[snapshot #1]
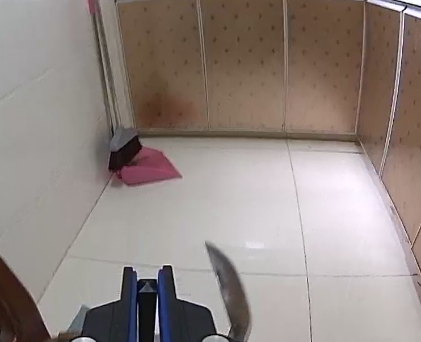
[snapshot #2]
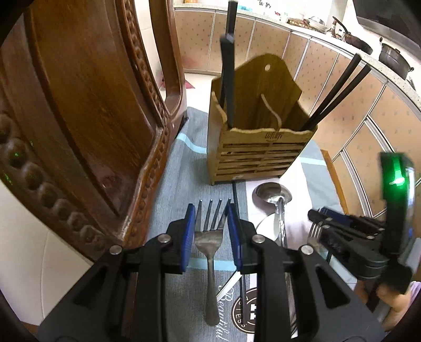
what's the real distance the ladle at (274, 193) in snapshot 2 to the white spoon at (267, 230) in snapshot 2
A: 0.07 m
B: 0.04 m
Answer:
A
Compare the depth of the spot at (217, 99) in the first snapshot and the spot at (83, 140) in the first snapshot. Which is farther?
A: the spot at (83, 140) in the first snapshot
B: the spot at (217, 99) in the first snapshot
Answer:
B
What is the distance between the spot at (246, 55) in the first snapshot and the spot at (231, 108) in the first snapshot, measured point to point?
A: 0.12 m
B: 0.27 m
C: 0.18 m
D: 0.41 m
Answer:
B
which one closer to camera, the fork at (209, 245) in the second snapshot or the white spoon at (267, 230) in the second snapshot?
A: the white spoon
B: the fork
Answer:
B
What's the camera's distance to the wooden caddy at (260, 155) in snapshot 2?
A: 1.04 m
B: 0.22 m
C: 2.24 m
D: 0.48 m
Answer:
B
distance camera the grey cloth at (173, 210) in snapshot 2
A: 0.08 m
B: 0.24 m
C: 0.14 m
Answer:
B
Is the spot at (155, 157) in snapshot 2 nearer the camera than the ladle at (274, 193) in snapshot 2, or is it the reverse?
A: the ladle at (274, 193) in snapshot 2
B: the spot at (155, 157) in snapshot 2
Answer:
B
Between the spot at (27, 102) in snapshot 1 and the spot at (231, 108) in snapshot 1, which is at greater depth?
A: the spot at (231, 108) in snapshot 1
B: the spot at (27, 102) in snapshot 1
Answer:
A
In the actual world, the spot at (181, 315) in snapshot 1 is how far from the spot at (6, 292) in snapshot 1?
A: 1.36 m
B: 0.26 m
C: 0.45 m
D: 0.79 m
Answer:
B
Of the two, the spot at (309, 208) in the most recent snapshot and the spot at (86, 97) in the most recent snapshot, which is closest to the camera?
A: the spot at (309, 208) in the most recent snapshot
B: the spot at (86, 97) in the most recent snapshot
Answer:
B
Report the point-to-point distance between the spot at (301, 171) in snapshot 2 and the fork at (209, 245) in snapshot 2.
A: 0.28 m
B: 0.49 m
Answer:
A
